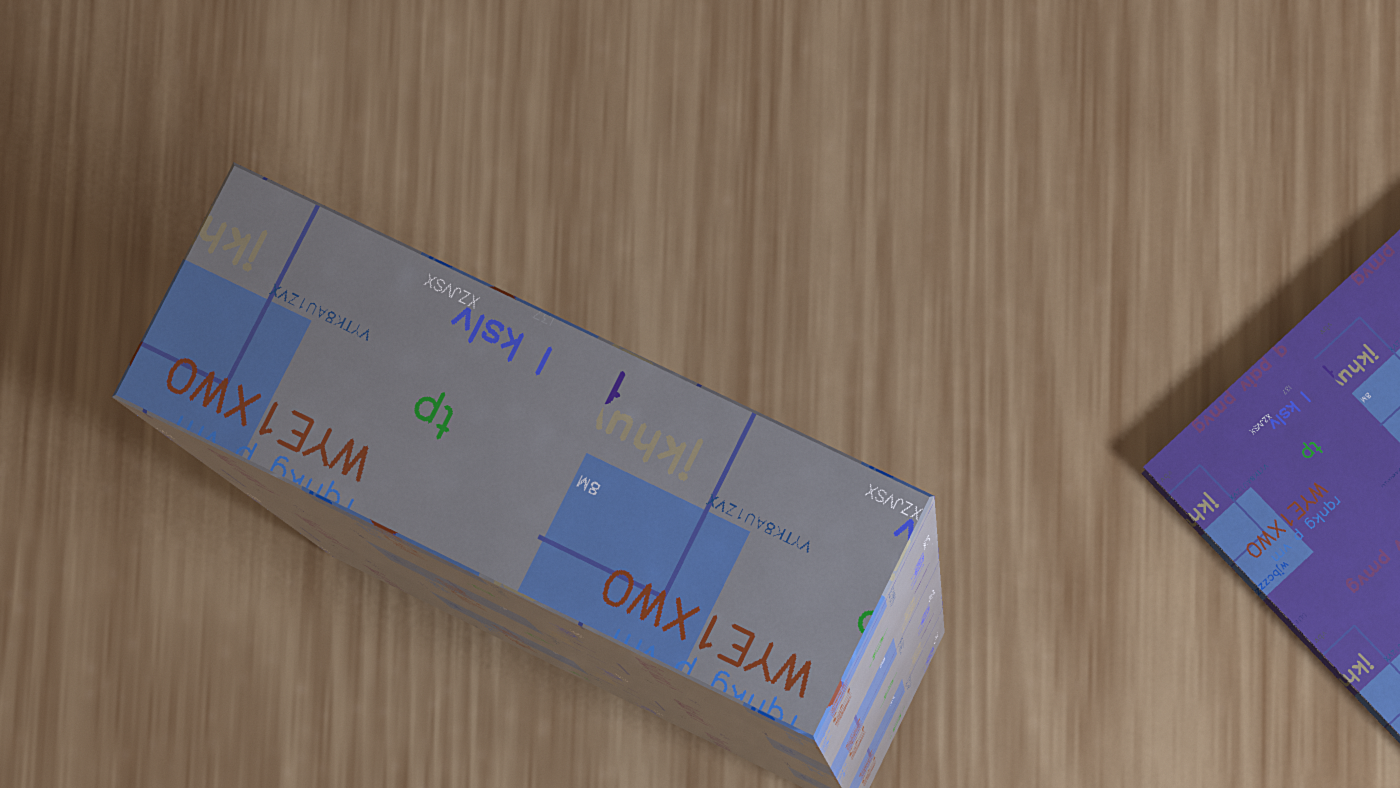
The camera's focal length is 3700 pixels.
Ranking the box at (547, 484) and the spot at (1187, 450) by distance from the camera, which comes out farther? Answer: the spot at (1187, 450)
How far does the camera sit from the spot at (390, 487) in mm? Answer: ~844 mm
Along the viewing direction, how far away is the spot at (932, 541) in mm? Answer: ~897 mm
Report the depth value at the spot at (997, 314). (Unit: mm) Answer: ~1146 mm
